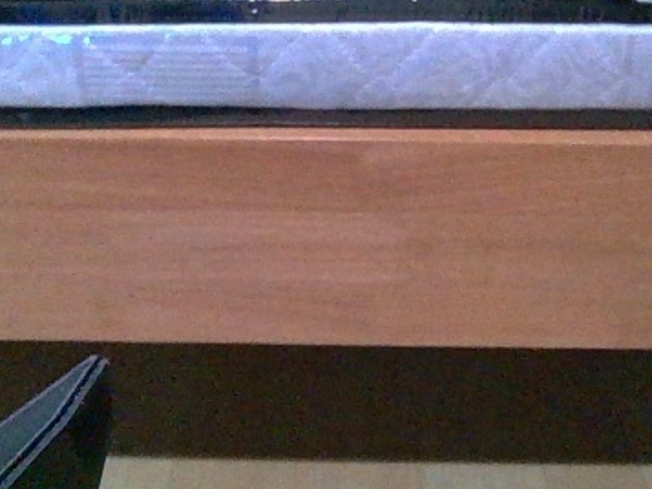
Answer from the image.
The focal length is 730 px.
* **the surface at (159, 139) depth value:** 449 millimeters.
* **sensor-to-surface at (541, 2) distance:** 445 millimeters.
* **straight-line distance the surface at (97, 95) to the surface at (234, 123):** 87 millimeters.
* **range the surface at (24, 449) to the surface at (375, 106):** 403 millimeters.
